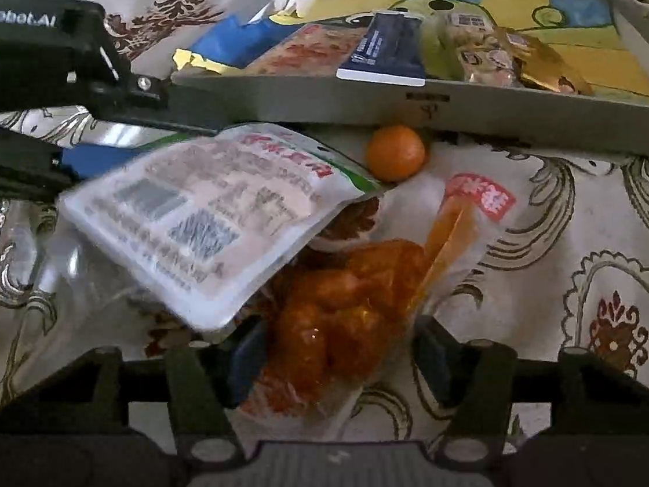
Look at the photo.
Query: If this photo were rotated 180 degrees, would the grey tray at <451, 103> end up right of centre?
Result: no
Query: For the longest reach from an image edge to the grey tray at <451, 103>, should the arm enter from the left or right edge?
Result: left
